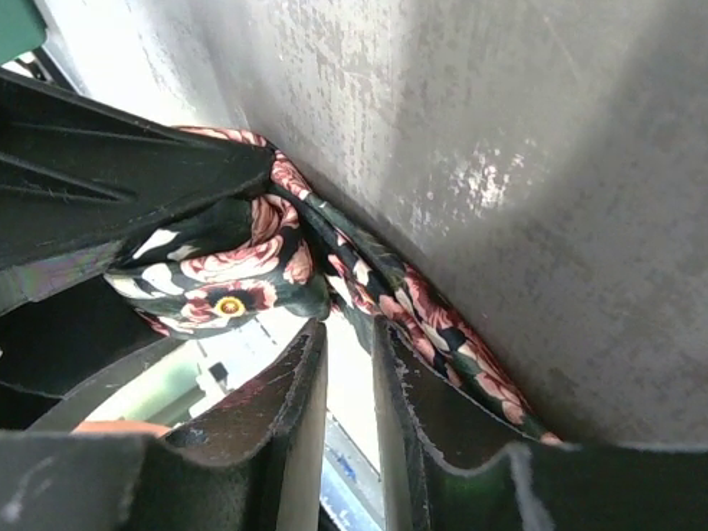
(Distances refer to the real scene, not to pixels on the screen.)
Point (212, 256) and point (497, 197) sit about 75 millimetres from each other.
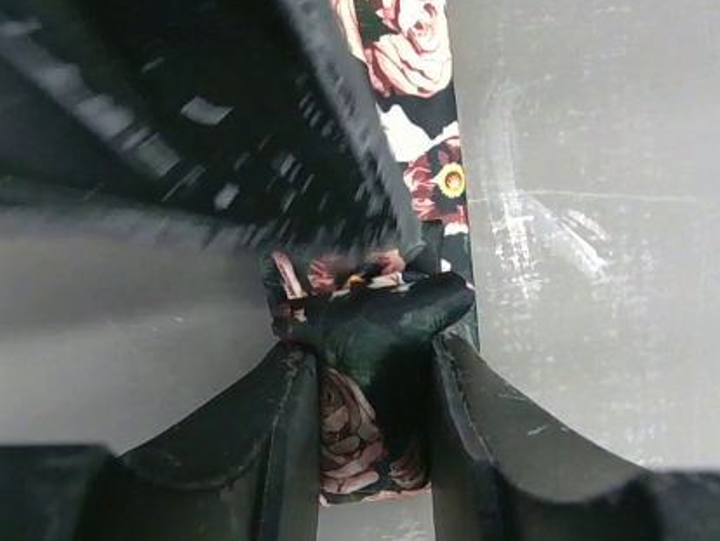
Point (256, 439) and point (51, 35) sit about 50 millimetres from each other.
